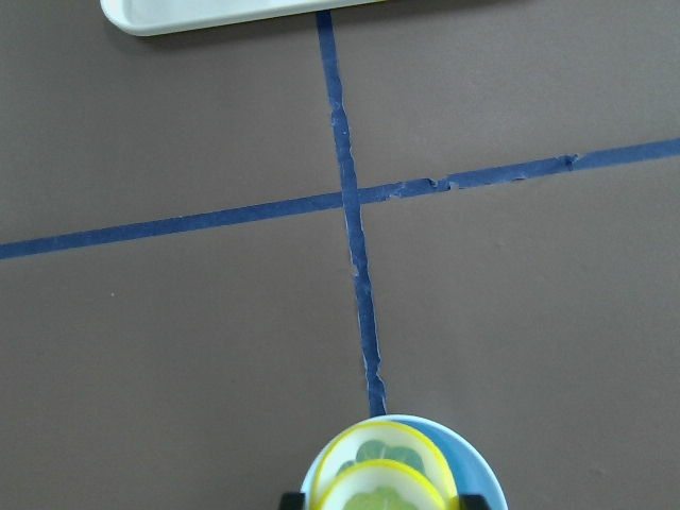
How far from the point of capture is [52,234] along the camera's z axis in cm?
31.1

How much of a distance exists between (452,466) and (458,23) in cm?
25.8

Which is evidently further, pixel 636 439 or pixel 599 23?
pixel 599 23

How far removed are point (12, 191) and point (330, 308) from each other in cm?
22.5

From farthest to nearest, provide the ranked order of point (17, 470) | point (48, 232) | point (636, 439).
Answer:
point (48, 232), point (17, 470), point (636, 439)

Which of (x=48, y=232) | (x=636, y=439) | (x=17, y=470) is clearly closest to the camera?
(x=636, y=439)

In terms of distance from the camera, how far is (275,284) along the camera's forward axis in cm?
28.8

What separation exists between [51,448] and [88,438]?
2.3 cm

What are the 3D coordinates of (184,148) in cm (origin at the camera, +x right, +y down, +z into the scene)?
(-10.0, -6.7, 31.3)

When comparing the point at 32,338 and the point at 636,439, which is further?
the point at 32,338

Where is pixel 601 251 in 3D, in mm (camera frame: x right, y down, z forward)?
(144, -1, 271)

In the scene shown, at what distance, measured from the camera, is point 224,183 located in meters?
0.305

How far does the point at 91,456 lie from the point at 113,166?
0.577ft

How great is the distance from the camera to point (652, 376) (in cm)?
25.5

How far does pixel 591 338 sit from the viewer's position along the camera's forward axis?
262 millimetres

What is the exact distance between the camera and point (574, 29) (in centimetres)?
30.1

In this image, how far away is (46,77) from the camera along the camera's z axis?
337 millimetres

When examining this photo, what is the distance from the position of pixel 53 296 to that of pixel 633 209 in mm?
345

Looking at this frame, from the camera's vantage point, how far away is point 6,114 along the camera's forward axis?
0.334 meters

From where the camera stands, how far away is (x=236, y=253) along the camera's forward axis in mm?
294

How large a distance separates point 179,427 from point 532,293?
0.693 ft

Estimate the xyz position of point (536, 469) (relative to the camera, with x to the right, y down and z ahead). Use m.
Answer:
(0.100, 0.111, 0.252)

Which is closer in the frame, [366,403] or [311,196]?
[366,403]
